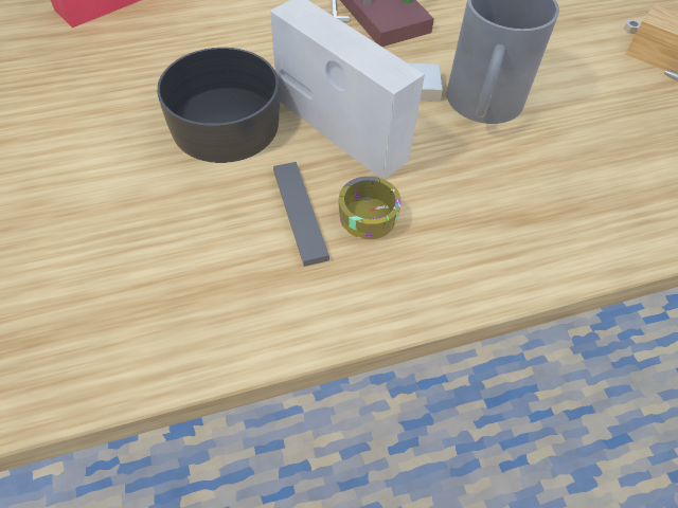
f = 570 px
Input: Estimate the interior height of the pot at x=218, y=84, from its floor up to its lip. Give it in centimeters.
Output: 4.8
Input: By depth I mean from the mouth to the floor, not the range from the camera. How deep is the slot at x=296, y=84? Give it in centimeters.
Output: 0.4
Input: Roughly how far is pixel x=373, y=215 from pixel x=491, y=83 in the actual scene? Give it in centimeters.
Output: 16.2
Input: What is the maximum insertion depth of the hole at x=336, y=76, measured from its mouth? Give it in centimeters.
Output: 0.4
